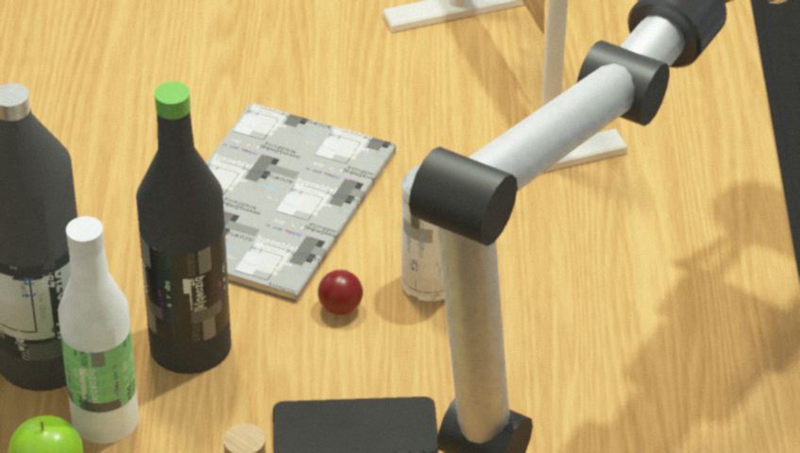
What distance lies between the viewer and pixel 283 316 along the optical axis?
2257 mm

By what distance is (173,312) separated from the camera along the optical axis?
2149 millimetres

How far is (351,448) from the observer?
212.4 centimetres

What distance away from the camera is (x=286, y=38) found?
2.568 meters

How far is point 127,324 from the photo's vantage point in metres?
2.070

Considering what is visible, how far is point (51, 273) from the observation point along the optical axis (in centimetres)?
209.3

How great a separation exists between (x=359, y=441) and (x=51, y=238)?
0.325 meters

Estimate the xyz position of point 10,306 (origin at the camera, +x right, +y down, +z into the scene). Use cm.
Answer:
(-34.2, 7.0, 211.5)

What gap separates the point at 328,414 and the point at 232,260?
8.67 inches

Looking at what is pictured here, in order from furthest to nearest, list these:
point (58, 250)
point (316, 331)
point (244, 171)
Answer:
point (244, 171)
point (316, 331)
point (58, 250)

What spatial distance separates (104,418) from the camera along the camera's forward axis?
2.116 meters

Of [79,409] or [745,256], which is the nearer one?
[79,409]

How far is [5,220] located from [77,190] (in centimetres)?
34.4

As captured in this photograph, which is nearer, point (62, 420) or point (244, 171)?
point (62, 420)

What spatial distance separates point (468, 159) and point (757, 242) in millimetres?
677

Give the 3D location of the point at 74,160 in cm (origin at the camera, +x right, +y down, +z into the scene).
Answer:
(-32.7, -6.6, 241.9)

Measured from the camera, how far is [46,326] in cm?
213.1
